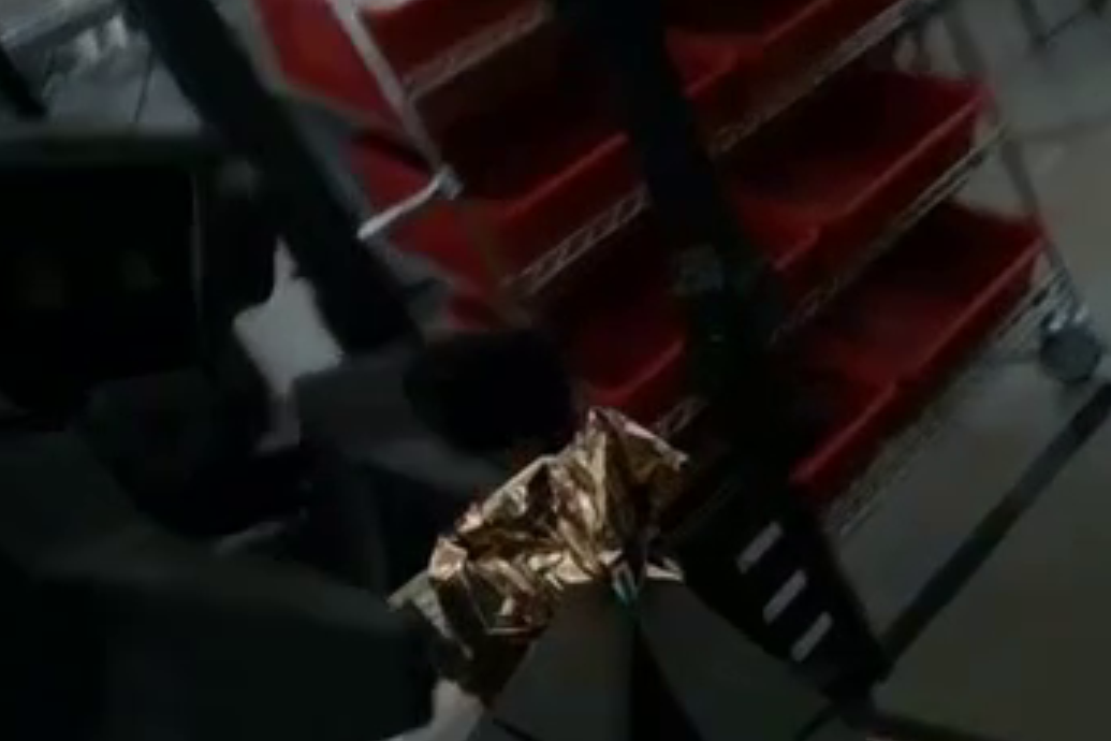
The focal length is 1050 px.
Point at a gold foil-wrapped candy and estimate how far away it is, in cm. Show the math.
Location: (558, 529)
Edge pixels: (448, 640), (680, 455)
Size in the image = √((680 - 448)² + (640 - 455)²) = 297 px
True size ≈ 3.1 cm
Distance from the camera = focal length · true size / size in the image = 1050 · 3.1 / 297 = 11.0 cm
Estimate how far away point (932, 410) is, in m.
2.148
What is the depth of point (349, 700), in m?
0.111
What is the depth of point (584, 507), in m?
0.105
